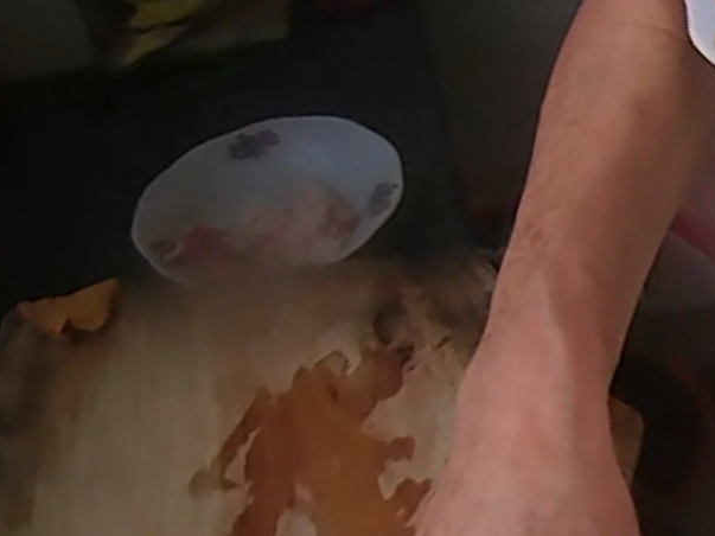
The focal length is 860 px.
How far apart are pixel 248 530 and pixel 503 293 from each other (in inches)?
7.78

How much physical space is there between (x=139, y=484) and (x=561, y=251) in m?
0.260

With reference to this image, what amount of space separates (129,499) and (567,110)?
0.901ft

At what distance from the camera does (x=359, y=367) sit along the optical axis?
0.464 metres

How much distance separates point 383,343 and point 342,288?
2.18 inches

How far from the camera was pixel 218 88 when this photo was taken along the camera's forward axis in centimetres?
87.7

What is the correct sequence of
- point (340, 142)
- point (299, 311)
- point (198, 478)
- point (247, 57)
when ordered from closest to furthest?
point (198, 478)
point (299, 311)
point (340, 142)
point (247, 57)

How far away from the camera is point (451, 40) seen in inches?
41.42

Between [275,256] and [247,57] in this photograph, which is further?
[247,57]

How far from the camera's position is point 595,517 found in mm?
219

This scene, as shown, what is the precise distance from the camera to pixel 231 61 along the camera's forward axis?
87.7 centimetres

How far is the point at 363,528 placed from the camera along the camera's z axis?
398 millimetres

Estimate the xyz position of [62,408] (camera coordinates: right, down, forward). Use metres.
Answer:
(-0.159, 0.076, 0.462)

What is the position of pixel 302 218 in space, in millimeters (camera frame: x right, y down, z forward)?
(-37, -33, 582)

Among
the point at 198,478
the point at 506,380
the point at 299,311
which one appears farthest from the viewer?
the point at 299,311

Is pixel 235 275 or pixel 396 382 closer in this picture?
pixel 396 382

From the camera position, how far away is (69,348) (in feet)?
1.610

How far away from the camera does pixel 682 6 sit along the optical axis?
301mm

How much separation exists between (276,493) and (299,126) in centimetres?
33.6

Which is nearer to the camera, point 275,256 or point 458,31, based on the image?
point 275,256

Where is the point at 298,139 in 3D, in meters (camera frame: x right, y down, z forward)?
(-0.045, -0.098, 0.656)

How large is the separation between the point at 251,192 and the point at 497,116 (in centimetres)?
58.2

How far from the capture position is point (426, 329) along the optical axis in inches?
18.86
